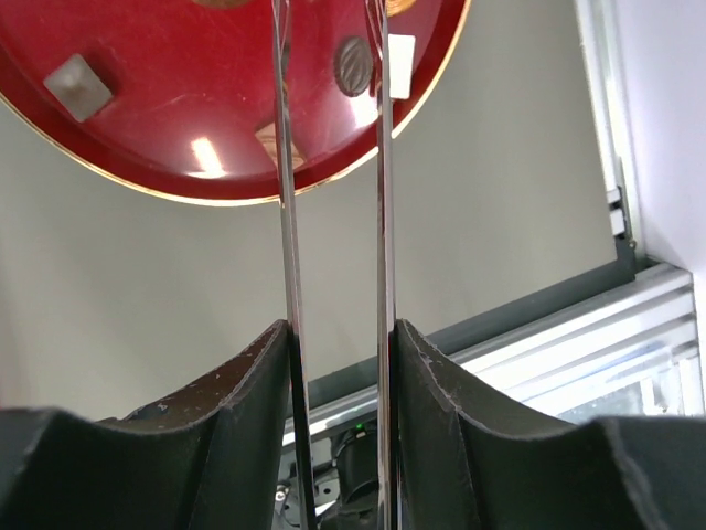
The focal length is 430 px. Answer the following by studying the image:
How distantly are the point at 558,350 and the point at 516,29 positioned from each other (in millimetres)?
261

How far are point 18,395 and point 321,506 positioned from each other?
265mm

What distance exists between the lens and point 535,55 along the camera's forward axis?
29.7 centimetres

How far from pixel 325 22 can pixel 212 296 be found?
0.20m

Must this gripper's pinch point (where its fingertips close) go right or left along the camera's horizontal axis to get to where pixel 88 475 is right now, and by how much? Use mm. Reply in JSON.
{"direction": "left", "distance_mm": 18}

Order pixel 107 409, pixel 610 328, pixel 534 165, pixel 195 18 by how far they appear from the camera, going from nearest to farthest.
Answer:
pixel 195 18, pixel 534 165, pixel 107 409, pixel 610 328

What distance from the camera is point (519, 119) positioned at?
1.018 ft

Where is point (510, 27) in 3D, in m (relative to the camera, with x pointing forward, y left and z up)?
(0.288, -0.106, 0.163)

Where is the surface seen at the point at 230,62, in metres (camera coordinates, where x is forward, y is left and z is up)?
(0.270, 0.077, 0.130)

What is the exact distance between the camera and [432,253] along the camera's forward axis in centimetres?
33.7

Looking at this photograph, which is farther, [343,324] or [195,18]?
[343,324]

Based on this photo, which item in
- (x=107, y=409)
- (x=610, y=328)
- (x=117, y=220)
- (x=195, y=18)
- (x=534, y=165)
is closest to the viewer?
(x=195, y=18)

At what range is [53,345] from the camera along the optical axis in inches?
12.64

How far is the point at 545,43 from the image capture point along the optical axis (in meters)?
0.29

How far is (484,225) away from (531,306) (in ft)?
0.30

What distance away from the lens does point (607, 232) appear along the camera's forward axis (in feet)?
1.15

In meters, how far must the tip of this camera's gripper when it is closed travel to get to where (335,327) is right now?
0.20

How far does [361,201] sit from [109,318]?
206mm

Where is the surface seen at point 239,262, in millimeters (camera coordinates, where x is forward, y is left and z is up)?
(318, 83, 5)

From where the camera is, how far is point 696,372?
1.324 feet

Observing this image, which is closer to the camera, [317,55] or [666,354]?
[317,55]

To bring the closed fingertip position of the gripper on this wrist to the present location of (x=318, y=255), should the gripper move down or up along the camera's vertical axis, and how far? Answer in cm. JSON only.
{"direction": "up", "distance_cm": 3.0}

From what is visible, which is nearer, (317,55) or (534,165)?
(317,55)

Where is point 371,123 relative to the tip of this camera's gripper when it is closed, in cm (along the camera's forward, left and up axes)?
(14.3, -1.6, 11.8)

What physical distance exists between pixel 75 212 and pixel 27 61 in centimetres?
9.3

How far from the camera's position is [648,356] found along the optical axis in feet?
1.30

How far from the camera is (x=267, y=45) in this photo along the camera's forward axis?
270mm
